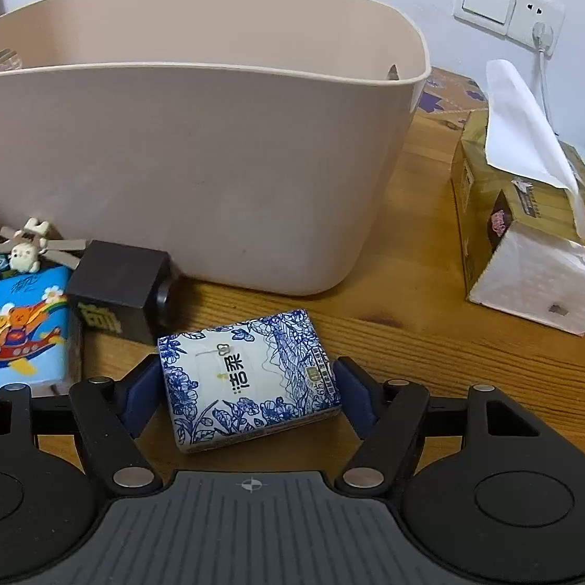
**Question:** camera to the blue-patterned tissue pack located at 241,381 distance pls
Tell me briefly.
**Answer:** Looks like 12.5 centimetres.

**Question:** Ignore everything else; how wide is the blue-patterned tissue pack located at 241,381? Tell me briefly.
**Answer:** Just about 5.6 centimetres.

